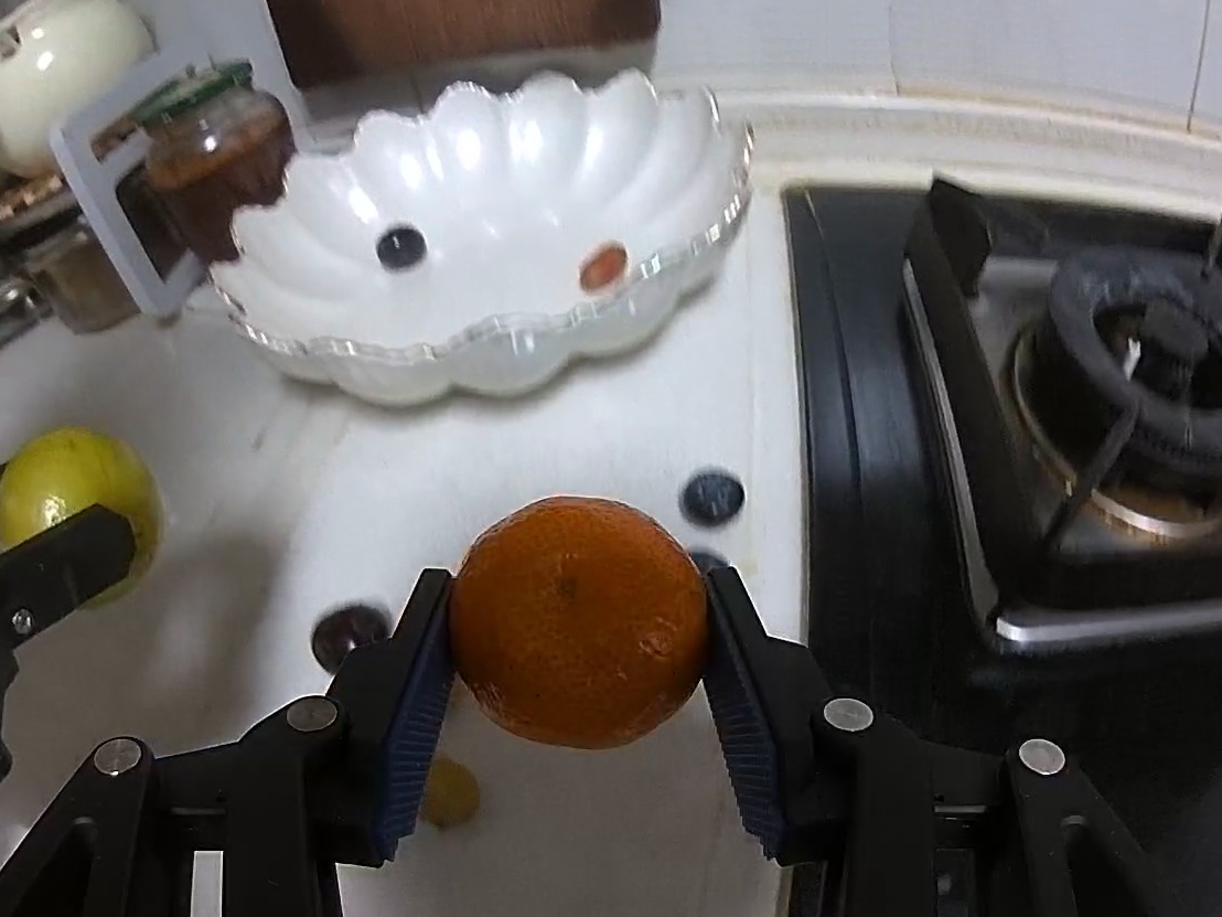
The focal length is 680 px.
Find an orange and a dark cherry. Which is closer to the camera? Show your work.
Orange: pixel (577, 600), depth ~ 9.9 cm
Dark cherry: pixel (350, 626), depth ~ 20.8 cm
Depths: 9.9 < 20.8
Closer: orange
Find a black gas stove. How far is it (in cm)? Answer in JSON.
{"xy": [1128, 471], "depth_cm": 18.3}
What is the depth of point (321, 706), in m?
0.08
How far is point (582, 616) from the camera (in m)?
0.10
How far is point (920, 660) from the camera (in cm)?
18.1
